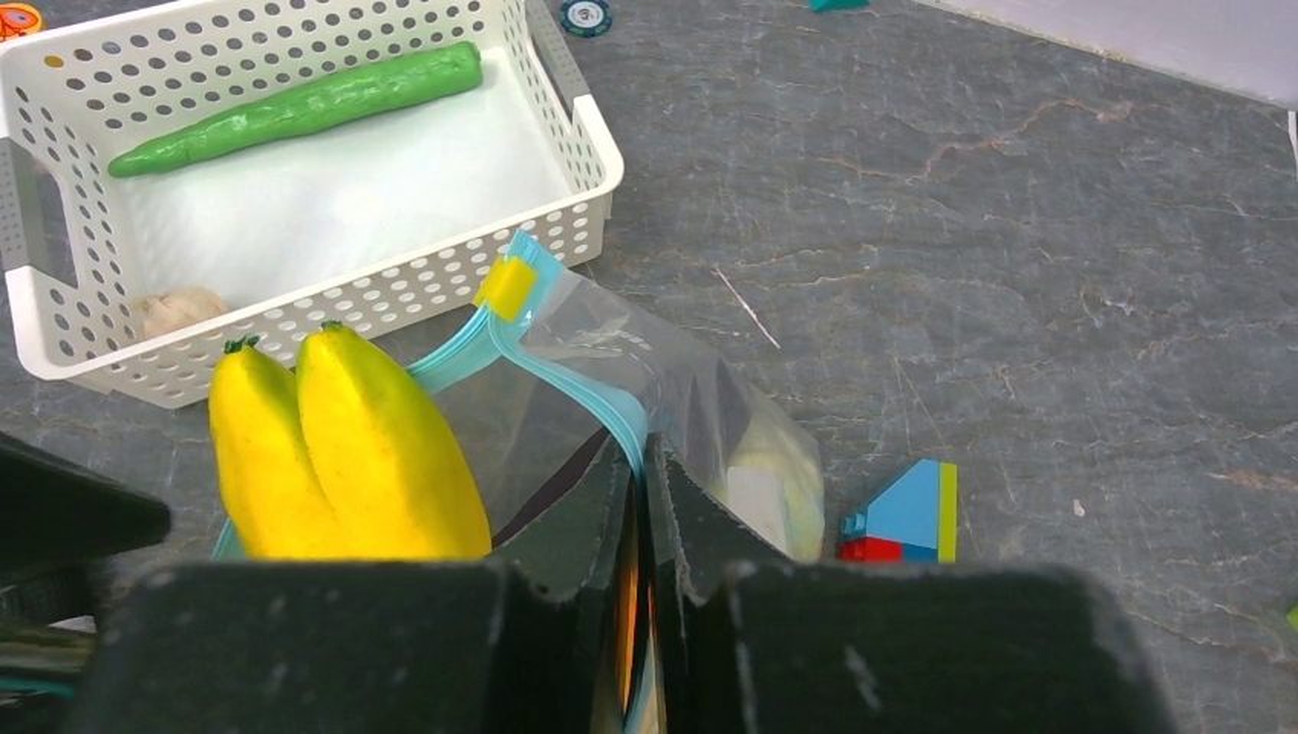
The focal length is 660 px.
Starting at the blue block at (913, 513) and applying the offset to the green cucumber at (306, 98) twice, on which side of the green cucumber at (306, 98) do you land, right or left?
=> Left
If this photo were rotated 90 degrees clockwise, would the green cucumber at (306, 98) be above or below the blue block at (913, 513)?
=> Above
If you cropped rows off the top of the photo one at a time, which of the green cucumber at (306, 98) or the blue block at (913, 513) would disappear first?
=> The green cucumber
